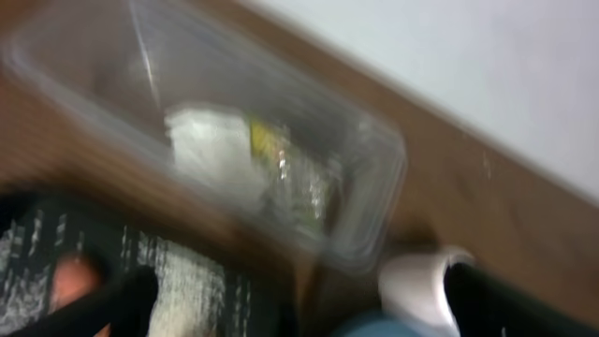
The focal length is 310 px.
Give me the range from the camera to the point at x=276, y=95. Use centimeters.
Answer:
38.5 cm
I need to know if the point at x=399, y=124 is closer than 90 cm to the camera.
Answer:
Yes
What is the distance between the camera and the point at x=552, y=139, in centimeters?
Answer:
43.7 cm
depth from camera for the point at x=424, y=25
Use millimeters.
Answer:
371 mm
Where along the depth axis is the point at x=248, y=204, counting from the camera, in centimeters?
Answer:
32.3 cm
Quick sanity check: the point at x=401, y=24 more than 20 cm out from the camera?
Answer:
Yes
